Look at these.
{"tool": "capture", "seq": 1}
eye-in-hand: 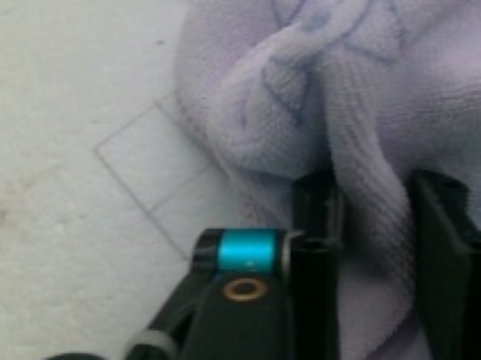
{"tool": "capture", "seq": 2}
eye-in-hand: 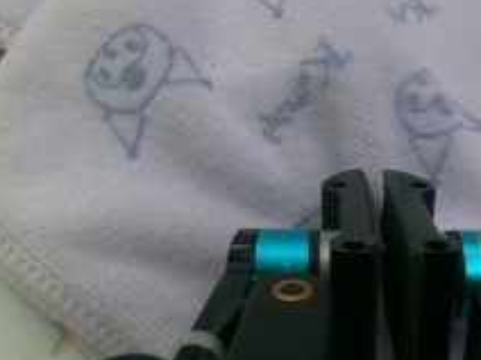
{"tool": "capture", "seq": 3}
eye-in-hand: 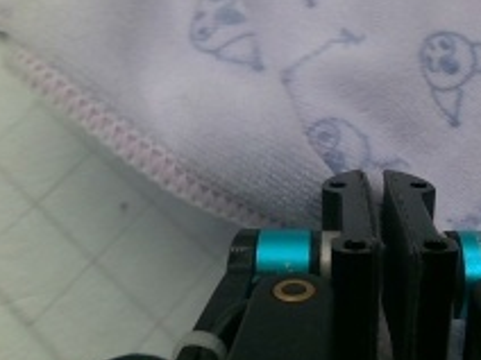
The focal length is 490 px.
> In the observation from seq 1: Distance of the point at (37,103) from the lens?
14.2cm
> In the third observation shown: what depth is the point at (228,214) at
10.5cm
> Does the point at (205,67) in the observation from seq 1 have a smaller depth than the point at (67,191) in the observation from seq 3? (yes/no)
yes
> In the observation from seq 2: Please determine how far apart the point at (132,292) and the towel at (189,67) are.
5.5cm
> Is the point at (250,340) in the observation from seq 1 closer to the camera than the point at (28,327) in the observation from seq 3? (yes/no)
yes
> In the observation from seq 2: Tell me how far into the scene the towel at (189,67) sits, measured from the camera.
12.1cm
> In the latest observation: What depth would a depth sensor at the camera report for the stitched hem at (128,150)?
11.1cm
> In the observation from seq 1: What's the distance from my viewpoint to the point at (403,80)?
8.5cm
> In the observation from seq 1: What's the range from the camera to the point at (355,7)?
8.2cm
